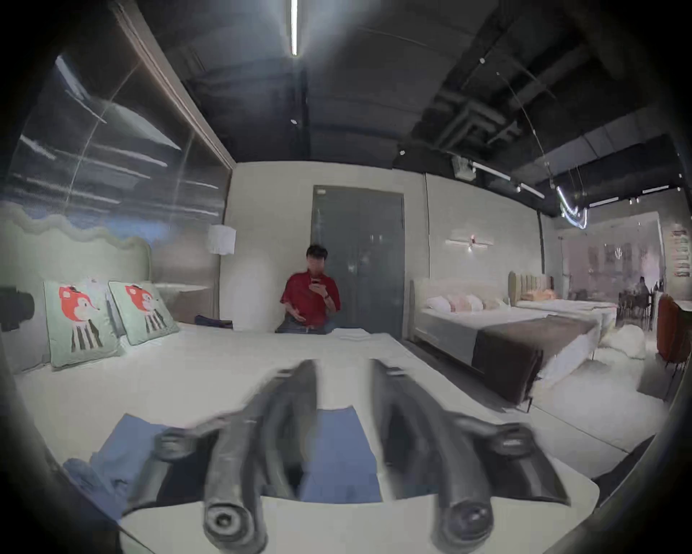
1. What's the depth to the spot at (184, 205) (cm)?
roughly 172.2 cm
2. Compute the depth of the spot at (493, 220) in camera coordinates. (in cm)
roughly 328.6 cm
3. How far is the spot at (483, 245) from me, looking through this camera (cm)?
roughly 323.5 cm
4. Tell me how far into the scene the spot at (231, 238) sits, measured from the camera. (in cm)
roughly 211.7 cm
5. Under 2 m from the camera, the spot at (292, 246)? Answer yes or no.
no
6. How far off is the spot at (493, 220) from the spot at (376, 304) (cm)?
roughly 291.2 cm
